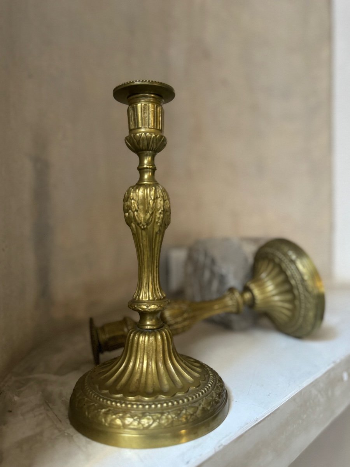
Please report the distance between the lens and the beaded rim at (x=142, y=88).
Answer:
roughly 0.430 m
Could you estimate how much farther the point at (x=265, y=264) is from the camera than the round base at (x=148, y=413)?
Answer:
roughly 0.255 m
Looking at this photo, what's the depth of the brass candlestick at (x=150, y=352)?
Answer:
roughly 0.449 m
